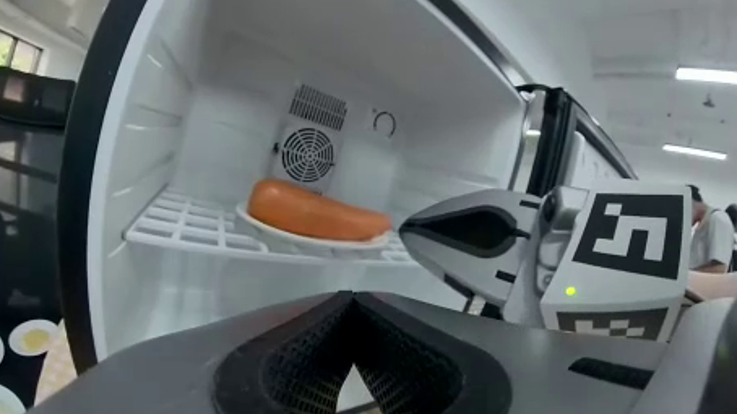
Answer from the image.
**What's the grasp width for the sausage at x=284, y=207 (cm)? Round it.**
Looks like 4 centimetres.

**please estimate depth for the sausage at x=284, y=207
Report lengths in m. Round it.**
The sausage at x=284, y=207 sits about 0.22 metres away.

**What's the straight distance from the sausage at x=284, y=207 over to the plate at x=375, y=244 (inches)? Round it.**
It's about 4 inches.

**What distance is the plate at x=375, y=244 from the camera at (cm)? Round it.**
I'd say 26 centimetres.

